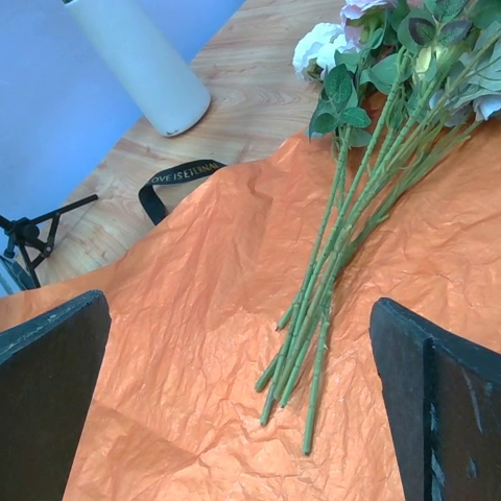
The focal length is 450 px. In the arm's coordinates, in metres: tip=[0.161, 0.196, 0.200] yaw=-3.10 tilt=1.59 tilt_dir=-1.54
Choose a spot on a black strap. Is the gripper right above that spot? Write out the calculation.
Black strap: pixel (196, 169)
Spot straight below the gripper: (394, 453)
Gap right in the picture ~ -0.178 m
Gap up in the picture ~ 0.366 m
Picture right, in the arm's axes = (cos(yaw), sin(yaw)) = (cos(-3.10), sin(-3.10)) = (-0.999, -0.042)
Picture up, in the arm's axes = (-sin(yaw), cos(yaw)) = (0.042, -0.999)
Move = gap right * picture right + gap up * picture up = -0.178 * (-0.999, -0.042) + 0.366 * (0.042, -0.999) = (0.193, -0.358) m
New position = tip + move = (0.161, 0.196) + (0.193, -0.358) = (0.354, -0.162) m
Distance to move = sqrt(0.193**2 + (-0.358)**2) = 0.407 m
Lined up (within 0.02 m)? 0.407 >= 0.02, so no
